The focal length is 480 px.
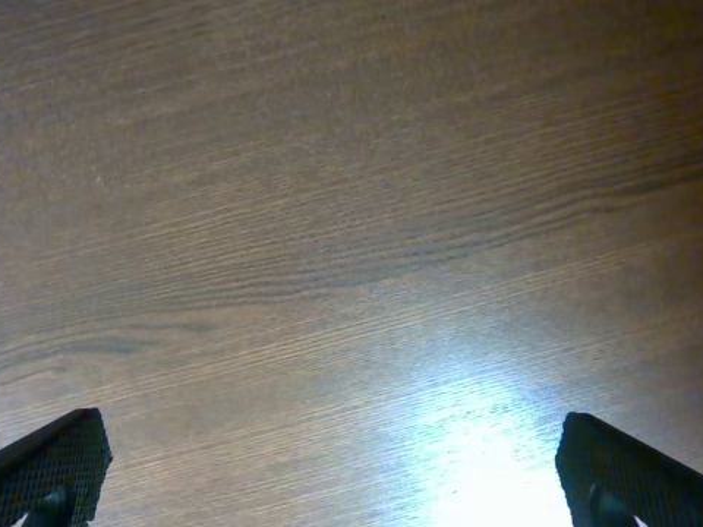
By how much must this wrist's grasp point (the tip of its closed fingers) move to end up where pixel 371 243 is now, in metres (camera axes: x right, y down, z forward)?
(0.017, -0.047, 0.203)

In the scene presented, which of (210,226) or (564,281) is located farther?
(564,281)

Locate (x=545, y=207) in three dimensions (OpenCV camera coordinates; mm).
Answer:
(122, -36, 306)

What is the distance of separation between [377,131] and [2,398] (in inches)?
11.36

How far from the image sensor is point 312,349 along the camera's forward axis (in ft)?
0.987

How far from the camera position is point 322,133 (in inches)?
11.36

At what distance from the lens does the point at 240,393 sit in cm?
30.0

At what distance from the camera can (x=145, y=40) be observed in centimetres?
27.4

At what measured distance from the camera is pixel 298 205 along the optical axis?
0.957ft

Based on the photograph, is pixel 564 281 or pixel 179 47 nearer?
pixel 179 47

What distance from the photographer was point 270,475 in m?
0.306

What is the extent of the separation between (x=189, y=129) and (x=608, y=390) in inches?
12.47

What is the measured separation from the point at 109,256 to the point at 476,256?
22.9 cm

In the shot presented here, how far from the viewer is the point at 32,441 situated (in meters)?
0.074

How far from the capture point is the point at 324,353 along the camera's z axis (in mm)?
302

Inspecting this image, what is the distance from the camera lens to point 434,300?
0.305 metres

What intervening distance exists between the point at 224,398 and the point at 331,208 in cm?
13.8

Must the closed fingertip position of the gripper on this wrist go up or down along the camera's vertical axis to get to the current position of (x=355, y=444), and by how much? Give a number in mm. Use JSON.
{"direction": "down", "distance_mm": 83}

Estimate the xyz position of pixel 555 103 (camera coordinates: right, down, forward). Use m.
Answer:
(0.127, -0.100, 0.300)

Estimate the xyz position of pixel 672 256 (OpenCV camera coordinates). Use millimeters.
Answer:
(208, -4, 317)

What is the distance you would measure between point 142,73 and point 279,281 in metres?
0.149

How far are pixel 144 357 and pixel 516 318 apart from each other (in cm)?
23.8

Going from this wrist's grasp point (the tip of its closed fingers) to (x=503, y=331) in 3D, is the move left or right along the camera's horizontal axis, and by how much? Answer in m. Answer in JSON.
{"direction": "right", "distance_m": 0.102}

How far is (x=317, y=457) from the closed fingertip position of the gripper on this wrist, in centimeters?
23.3

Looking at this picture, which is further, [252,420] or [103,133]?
[252,420]
